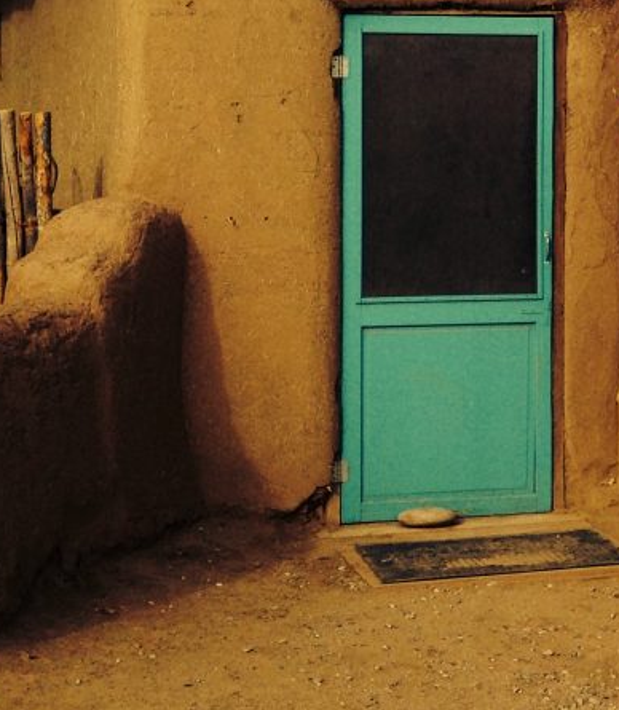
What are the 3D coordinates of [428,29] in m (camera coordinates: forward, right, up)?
(6.41, 0.49, 1.34)

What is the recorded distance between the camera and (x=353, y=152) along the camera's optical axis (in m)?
6.42

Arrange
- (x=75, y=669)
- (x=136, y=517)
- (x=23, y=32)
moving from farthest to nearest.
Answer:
(x=23, y=32) > (x=136, y=517) > (x=75, y=669)

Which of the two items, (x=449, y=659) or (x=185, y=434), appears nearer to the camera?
(x=449, y=659)

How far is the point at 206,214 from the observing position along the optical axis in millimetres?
6287

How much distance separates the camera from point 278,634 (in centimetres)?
549

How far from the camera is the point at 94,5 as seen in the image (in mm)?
6808

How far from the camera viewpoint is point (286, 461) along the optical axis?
6.49 metres

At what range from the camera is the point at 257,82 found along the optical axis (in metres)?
6.27

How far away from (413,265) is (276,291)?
61cm

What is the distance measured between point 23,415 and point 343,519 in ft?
5.72

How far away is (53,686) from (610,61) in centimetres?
343

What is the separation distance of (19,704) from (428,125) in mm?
2926

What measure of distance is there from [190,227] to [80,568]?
4.63ft

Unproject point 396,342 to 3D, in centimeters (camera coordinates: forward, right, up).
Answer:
(659, 36, 6)

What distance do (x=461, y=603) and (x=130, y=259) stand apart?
1.75m

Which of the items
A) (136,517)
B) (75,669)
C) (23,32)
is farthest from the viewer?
(23,32)

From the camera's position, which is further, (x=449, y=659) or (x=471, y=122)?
(x=471, y=122)

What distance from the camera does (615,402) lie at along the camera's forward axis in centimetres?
677

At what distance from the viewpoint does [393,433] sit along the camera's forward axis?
6629 mm

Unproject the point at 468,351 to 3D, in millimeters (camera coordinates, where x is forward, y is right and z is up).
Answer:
(6644, 669, 15)

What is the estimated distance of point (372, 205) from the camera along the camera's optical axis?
6.48m
